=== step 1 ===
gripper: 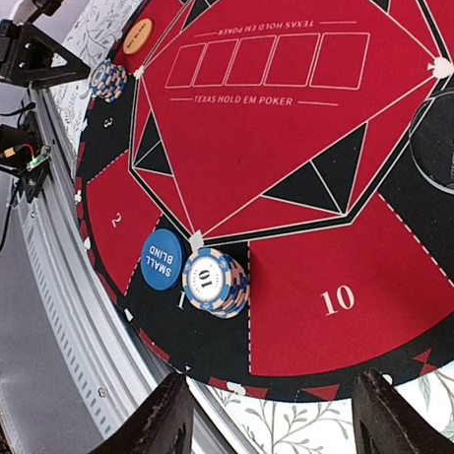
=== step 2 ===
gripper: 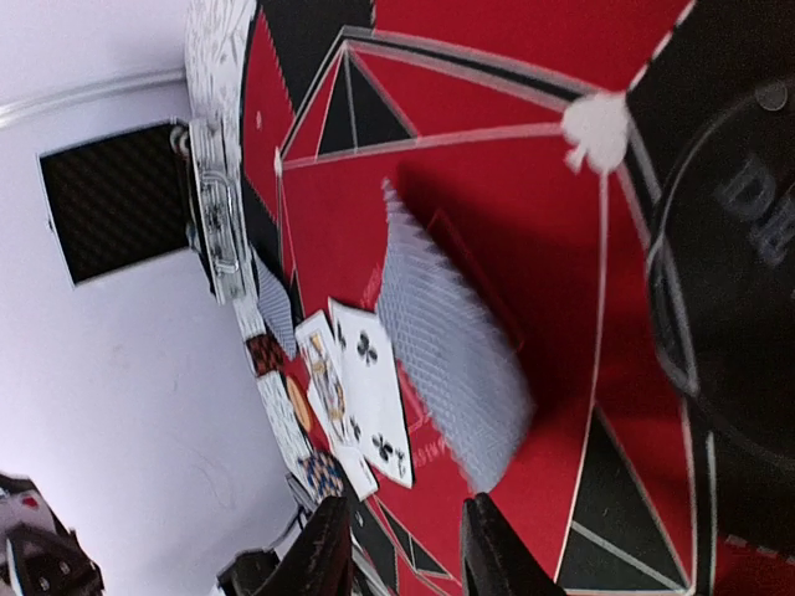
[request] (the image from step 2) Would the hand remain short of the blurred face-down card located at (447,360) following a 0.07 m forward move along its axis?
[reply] No
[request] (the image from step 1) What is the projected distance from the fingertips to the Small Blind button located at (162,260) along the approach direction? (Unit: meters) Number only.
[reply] 0.149
